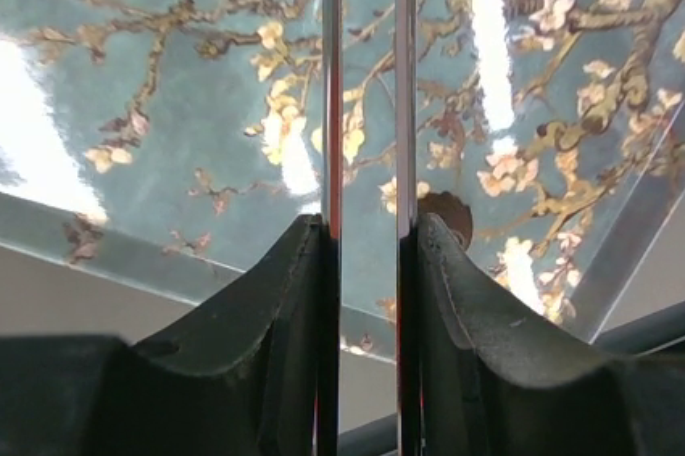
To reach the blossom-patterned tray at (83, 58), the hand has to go left.
